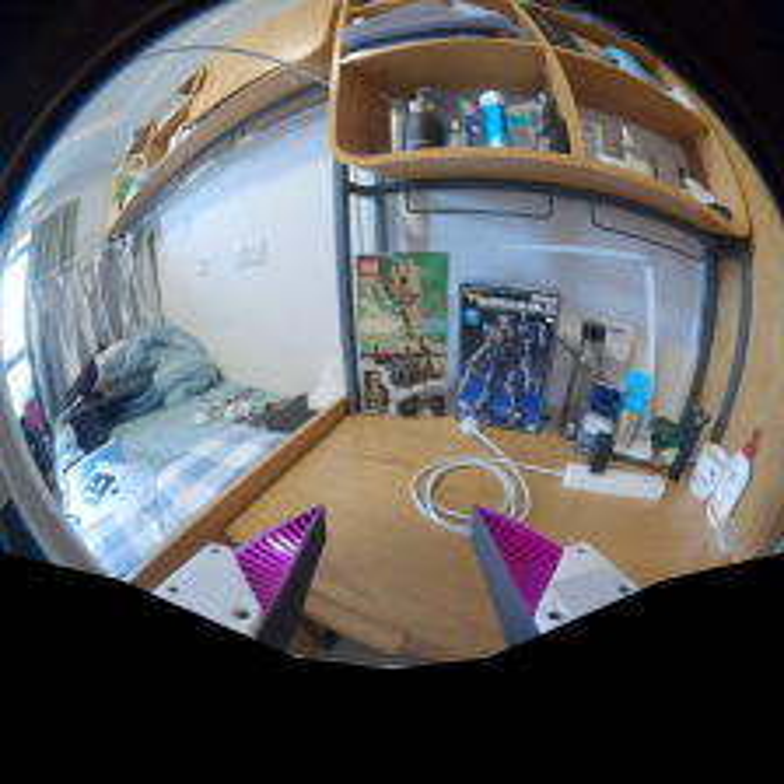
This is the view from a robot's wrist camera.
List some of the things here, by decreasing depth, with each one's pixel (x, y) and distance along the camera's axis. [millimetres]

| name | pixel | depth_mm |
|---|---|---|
| blue blanket | [180, 369] | 1166 |
| green LEGO box | [400, 299] | 607 |
| blue toy robot box | [509, 330] | 534 |
| white coiled cable | [421, 491] | 484 |
| white power strip | [614, 481] | 413 |

